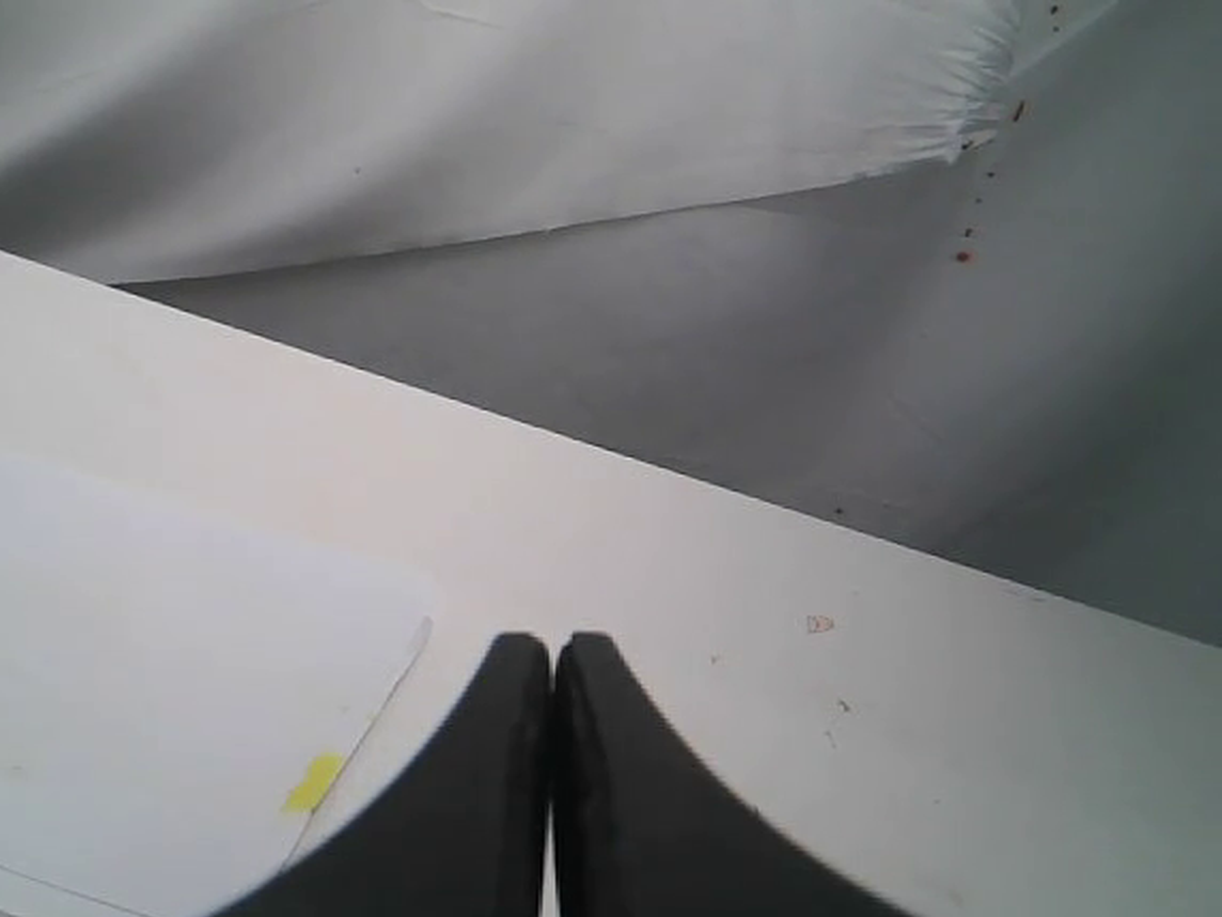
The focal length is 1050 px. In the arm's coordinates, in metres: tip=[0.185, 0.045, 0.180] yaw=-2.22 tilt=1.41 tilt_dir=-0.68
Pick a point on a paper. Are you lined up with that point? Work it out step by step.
Paper: at (103, 674)
Where the gripper would land if it went straight down: below the image
Error right in the image ~ -0.118 m
Error up in the image ~ 0.223 m
Image right, in the arm's axes = (cos(yaw), sin(yaw)) = (cos(-2.22), sin(-2.22)) = (-0.605, -0.797)
Image up, in the arm's axes = (-sin(yaw), cos(yaw)) = (0.797, -0.605)
Move = error right * image right + error up * image up = -0.118 * (-0.605, -0.797) + 0.223 * (0.797, -0.605) = (0.249, -0.041) m
Target = tip + move = (0.185, 0.045) + (0.249, -0.041) = (0.434, 0.004) m
Distance to move = sqrt(0.249**2 + (-0.041)**2) = 0.252 m
Lined up (within 0.02 m)? 0.252 >= 0.02, so no
